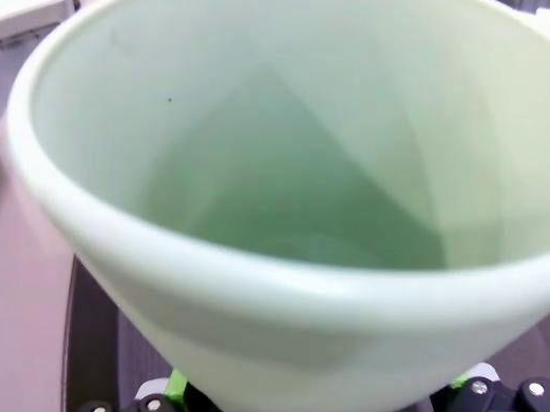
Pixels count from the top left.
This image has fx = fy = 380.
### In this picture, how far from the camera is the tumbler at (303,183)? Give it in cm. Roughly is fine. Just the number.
14

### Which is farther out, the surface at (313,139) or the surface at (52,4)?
surface at (52,4)

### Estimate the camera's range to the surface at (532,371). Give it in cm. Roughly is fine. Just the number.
16

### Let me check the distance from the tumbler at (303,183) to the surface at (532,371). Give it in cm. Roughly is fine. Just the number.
16

